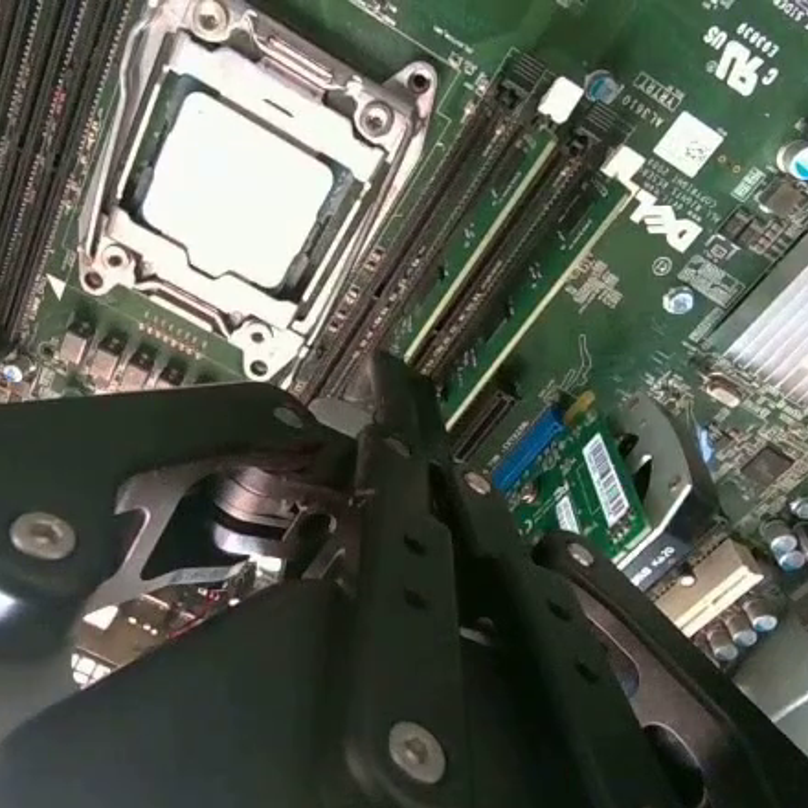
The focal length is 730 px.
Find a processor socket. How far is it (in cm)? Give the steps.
Location: (254, 166)
Endpoints: (199, 326), (294, 36)
Apparent size = sqrt((294 - 199)**2 + (326 - 36)**2) = 305 px
True size ~ 8.2 cm
Distance = focal length * true size / apparent size = 730 * 8.2 / 305 = 19.6 cm
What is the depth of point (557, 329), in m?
0.213
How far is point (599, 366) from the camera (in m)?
0.218
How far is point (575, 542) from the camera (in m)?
0.128
